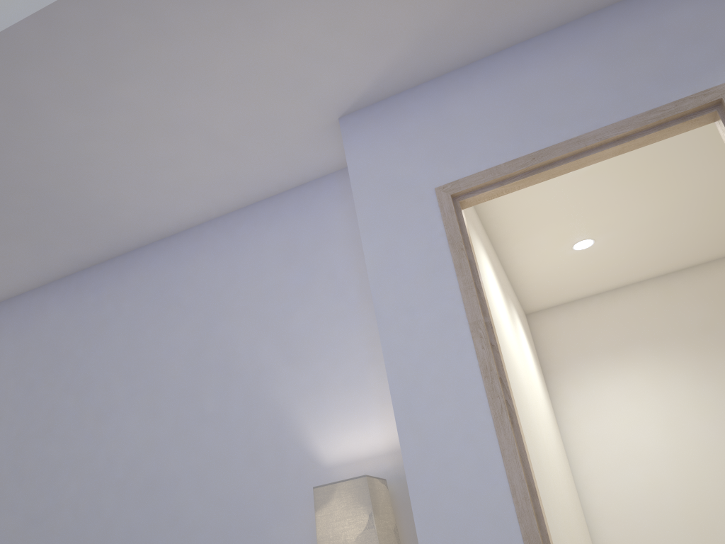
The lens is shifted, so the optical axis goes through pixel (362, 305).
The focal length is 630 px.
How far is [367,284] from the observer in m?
2.47

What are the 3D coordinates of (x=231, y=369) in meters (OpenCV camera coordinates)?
(-0.54, 0.26, 2.58)

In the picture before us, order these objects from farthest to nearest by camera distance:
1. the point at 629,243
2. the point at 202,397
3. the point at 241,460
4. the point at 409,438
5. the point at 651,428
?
the point at 651,428
the point at 629,243
the point at 202,397
the point at 241,460
the point at 409,438

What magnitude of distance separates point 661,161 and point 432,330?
1.83m

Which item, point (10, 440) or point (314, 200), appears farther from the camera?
point (10, 440)

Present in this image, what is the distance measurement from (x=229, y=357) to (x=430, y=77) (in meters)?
1.36

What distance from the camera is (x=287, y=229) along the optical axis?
2.70 meters

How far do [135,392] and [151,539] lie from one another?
622mm

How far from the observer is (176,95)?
2159 millimetres

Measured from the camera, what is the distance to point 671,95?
1.93 meters

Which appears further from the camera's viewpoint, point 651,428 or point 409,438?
point 651,428

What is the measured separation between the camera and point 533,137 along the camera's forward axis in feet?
6.76

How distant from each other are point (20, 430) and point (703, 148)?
3500mm

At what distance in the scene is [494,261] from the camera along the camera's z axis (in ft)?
11.0

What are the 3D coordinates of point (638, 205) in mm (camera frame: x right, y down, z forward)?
(1516, -549, 3447)

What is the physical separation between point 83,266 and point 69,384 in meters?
0.58

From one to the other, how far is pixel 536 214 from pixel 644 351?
64.9 inches

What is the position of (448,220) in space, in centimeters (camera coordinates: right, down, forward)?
(29, -28, 208)

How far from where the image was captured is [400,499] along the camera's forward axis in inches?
84.7

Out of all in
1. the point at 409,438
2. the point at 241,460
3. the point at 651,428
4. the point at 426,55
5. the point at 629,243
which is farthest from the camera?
the point at 651,428

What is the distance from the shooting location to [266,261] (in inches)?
106

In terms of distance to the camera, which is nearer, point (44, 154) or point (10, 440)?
point (44, 154)

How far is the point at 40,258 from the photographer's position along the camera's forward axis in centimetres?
295
